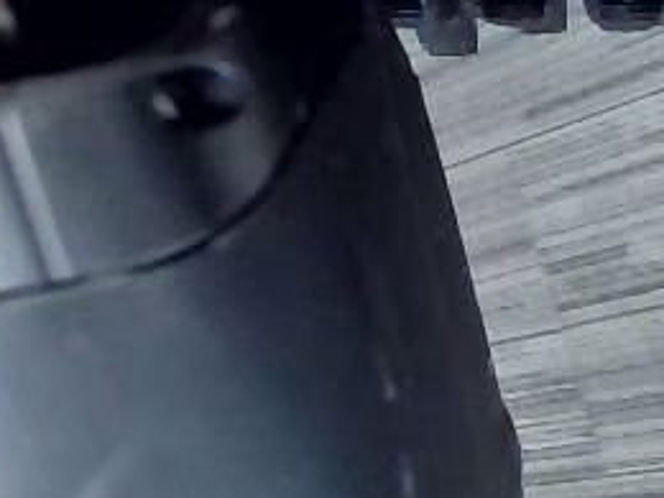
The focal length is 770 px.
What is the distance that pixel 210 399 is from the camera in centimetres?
6.0

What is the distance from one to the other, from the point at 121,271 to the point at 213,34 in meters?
0.018

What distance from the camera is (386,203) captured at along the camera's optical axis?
2.64 inches

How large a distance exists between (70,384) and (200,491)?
0.012 meters

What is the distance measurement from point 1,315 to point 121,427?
0.038ft

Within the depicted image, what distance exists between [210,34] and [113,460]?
33 mm

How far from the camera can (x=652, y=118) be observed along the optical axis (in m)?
0.619

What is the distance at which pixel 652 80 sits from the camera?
0.614 m

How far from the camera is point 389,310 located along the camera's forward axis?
0.067 metres

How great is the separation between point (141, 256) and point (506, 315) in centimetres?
72.5

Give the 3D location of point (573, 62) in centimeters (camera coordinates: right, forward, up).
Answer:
(21.6, 66.3, 16.8)

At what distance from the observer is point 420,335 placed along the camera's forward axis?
0.073 meters

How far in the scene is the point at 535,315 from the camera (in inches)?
28.76

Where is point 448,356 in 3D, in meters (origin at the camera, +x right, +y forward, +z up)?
(0.012, 0.078, -0.011)

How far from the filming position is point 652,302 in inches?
25.45

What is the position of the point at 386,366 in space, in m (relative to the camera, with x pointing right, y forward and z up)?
(0.005, 0.068, -0.010)

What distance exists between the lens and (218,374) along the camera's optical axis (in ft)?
0.194
